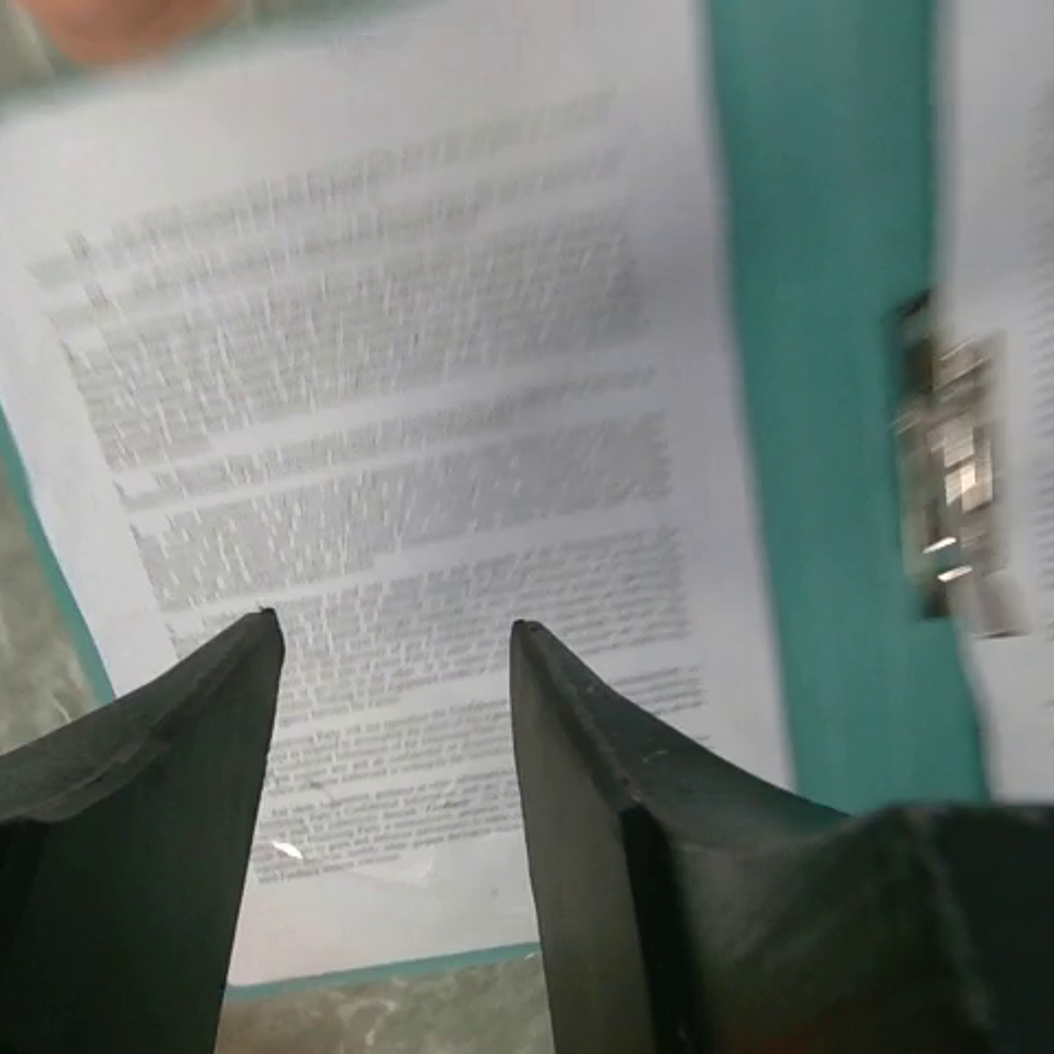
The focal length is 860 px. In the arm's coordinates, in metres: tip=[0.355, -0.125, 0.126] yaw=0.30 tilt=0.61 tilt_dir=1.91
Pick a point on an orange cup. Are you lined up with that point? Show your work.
Orange cup: pixel (93, 31)
Spot straight below the gripper: (419, 492)
Offset right in the image ≈ -0.085 m
Offset up in the image ≈ 0.122 m
Image right, in the arm's axes = (cos(yaw), sin(yaw)) = (cos(0.30), sin(0.30)) = (0.955, 0.296)
Image up, in the arm's axes = (-sin(yaw), cos(yaw)) = (-0.296, 0.955)
Move = offset right · image right + offset up · image up = -0.085 · (0.955, 0.296) + 0.122 · (-0.296, 0.955) = (-0.117, 0.091) m
Target = tip + move = (0.355, -0.125) + (-0.117, 0.091) = (0.238, -0.034) m
Distance to move = √((-0.117)² + 0.091²) = 0.148 m
Lined up (within 0.02 m)? 0.148 ≥ 0.02, so no
